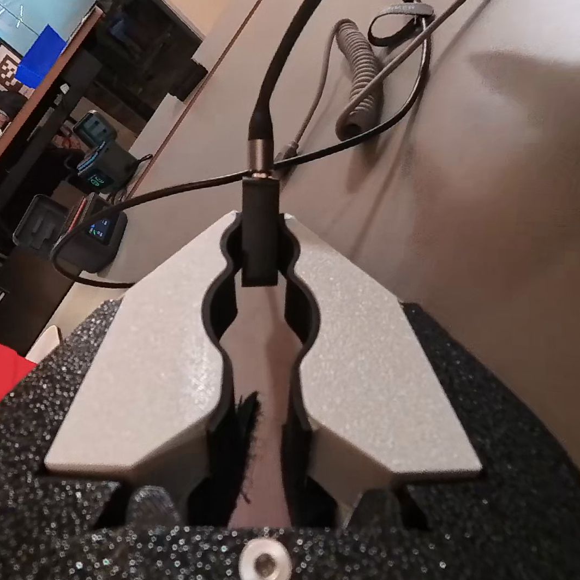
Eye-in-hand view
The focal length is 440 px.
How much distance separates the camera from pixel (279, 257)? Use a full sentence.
In camera coordinates, pixel (279, 257) has a depth of 5.0 inches.

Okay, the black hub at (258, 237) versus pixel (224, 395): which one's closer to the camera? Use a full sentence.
Checking the black hub at (258, 237) against pixel (224, 395), the one with less depth is pixel (224, 395).

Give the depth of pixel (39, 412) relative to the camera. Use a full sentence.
The image puts pixel (39, 412) at a depth of 2.8 inches.

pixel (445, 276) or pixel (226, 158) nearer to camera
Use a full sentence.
In the depth comparison of pixel (445, 276) and pixel (226, 158), the closer one is pixel (445, 276).

